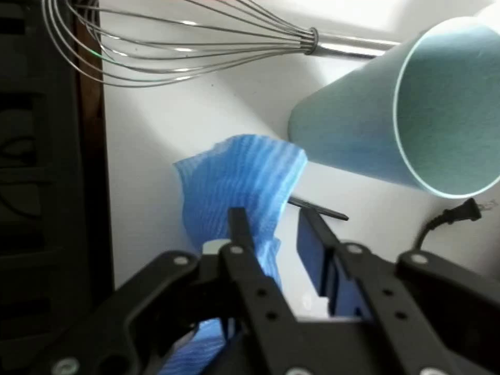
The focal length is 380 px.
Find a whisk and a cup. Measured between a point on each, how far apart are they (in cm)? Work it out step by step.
Whisk: pixel (242, 35), depth ≈ 28.4 cm
Cup: pixel (414, 124), depth ≈ 26.3 cm
Gap across the image ≈ 13.5 cm
Depth gap = 28.4 − 26.3 = 2.1 cm
Total distance = √(gap across the image² + depth gap²) = √(13.5² + 2.1²) = 13.7 cm
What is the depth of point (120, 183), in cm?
27.0
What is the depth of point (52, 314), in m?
0.24
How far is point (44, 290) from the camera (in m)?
0.25
